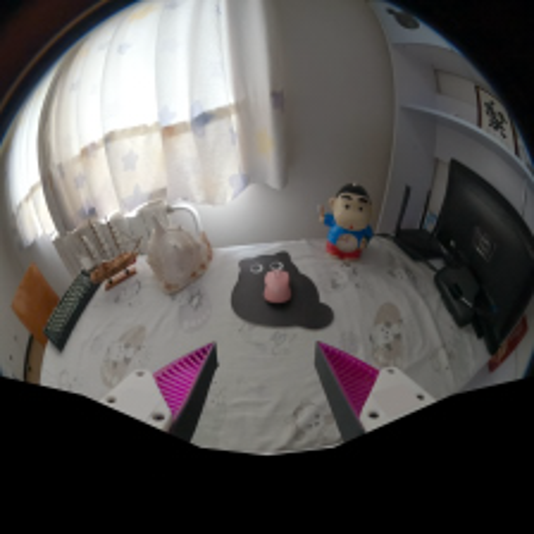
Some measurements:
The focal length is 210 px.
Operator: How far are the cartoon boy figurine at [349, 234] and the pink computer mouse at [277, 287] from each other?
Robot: 25.2 cm.
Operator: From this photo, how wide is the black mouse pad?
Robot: 21.0 cm.
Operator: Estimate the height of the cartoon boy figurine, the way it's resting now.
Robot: 21.3 cm.
